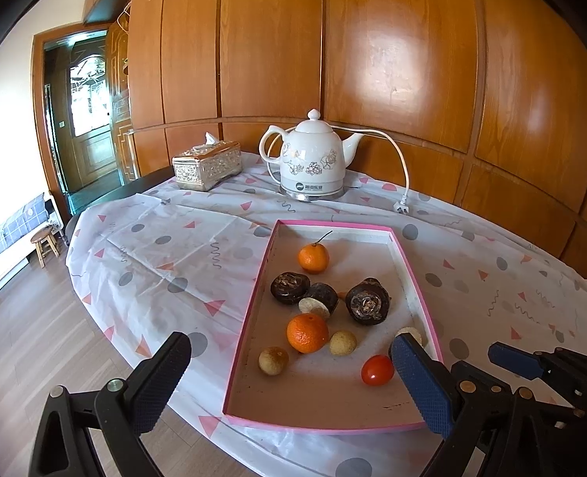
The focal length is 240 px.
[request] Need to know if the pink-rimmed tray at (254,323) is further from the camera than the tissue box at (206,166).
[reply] No.
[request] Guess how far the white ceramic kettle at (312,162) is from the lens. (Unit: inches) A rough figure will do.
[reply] About 19 inches.
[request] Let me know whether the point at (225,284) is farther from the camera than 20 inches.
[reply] No.
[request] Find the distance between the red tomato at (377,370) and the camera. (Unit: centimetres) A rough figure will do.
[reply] About 17 centimetres.
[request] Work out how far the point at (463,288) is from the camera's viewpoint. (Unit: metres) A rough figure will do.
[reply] About 0.30 metres.
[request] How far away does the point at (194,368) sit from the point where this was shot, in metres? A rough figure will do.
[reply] About 0.20 metres.
